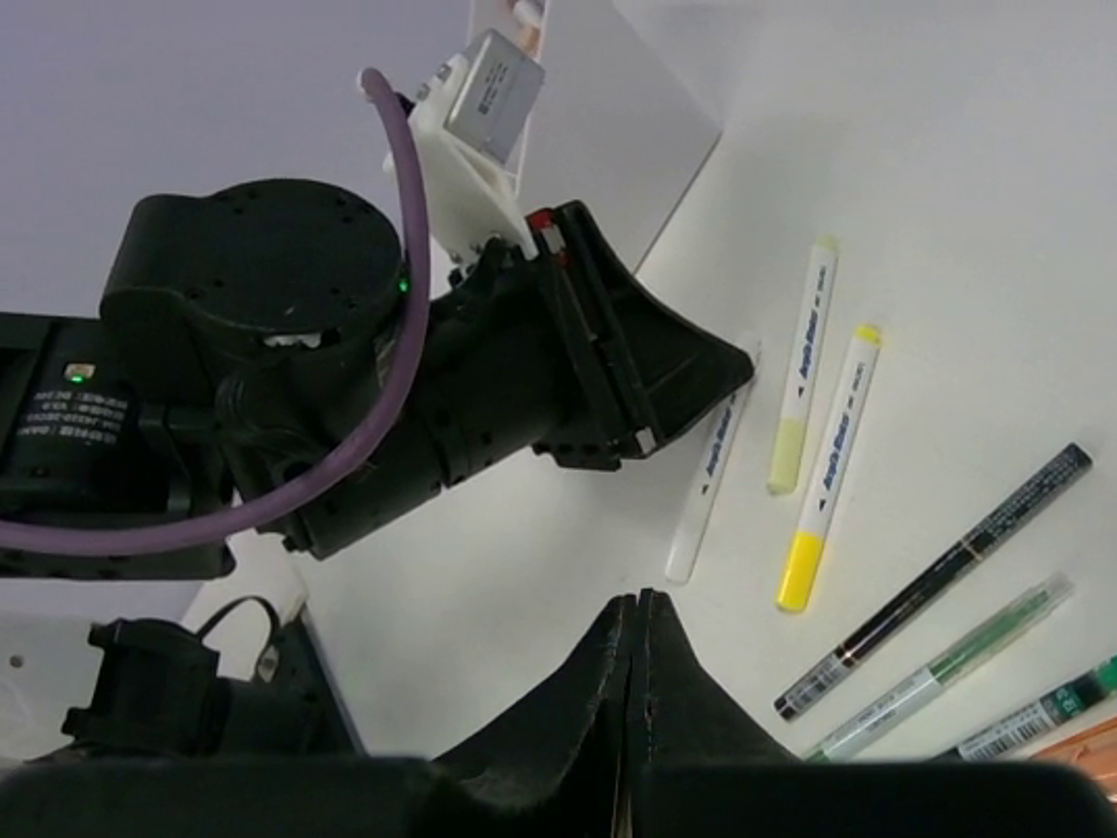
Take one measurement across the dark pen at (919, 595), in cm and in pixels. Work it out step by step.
Physical size ≈ 14.1 cm
Opposite edges: (781, 716), (1085, 451)
Apparent size = √((1085 - 781)² + (716 - 451)²) = 403 px
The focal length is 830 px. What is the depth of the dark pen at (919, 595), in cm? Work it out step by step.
Distance from the camera = focal length × physical size / apparent size = 830 × 14.1 / 403 = 29.0 cm
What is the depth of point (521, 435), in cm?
30.2
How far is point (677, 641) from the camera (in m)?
0.118
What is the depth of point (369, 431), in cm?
23.7
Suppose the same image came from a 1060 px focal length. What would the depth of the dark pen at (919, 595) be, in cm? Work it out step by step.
Distance from the camera = focal length × physical size / apparent size = 1060 × 14.1 / 403 = 37.1 cm
